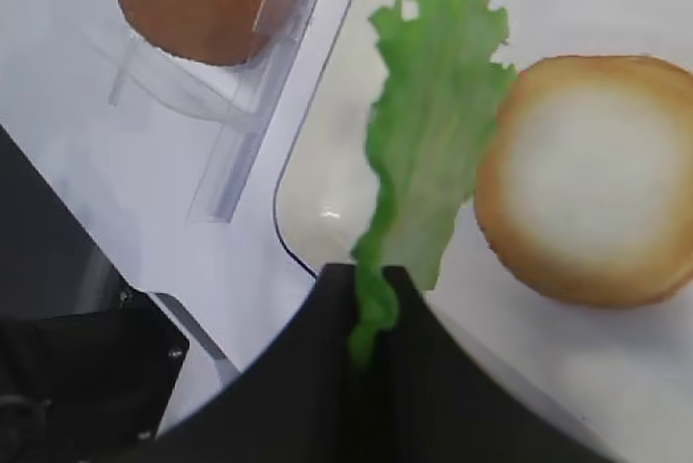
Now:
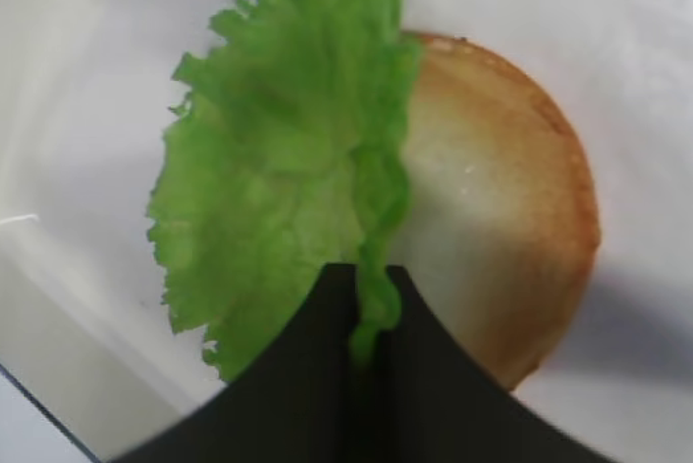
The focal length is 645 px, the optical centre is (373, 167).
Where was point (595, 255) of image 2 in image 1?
out of view
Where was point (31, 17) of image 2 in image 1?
[357, 77]
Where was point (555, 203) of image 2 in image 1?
out of view
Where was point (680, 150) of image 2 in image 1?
out of view
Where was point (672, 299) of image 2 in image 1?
out of view
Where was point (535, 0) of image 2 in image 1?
out of view
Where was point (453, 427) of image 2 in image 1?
on the gripper
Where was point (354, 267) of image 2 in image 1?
on the gripper
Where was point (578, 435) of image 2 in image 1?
out of view
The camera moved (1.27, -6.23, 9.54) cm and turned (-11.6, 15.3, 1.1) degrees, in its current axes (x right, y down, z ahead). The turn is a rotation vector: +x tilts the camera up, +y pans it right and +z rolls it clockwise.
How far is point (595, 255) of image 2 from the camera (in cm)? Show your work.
In image 1: out of view, so can't triangulate
Depth ≈ 14.3 cm
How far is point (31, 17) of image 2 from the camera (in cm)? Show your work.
In image 1: (357, 77)
Lens distortion: small
Corrected for the turn = (357, 77) rotated by (11.6, -15.3, -1.1) degrees = (170, -68)
Parallax in x = 170 - 31 = 139 px
Pixels from centre = 170 - 373 = -203 px
Depth = (focal length · move right - pixels from centre · move ahead) / parallax = (645 · 1.27 - (-203) · 9.54) / 139 = (819.15 - (-1936.62)) / 139 = 2755.77 / 139 = 19.8 cm
